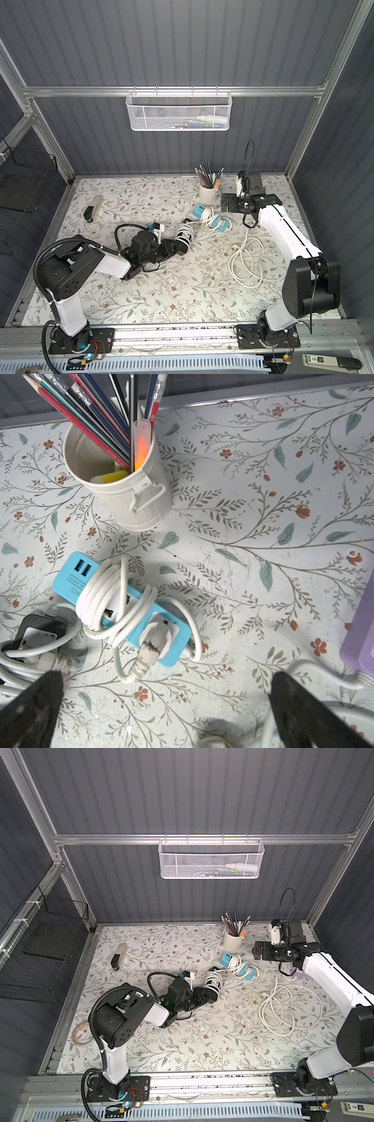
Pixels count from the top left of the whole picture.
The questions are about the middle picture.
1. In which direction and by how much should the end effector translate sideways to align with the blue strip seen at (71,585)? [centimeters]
Compared with the fingertips, the blue strip seen at (71,585) sits off to the side by 10.8 centimeters left.
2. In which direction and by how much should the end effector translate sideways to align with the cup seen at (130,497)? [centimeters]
Compared with the fingertips, the cup seen at (130,497) sits off to the side by 4.0 centimeters left.
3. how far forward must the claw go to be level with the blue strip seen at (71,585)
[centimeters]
Counting only the direction the gripper points, the blue strip seen at (71,585) is ahead of the jaw tips by 13.5 centimeters.
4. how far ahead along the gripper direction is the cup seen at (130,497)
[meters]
Looking down the gripper's axis, the fingertips are behind the cup seen at (130,497) by 0.156 meters.
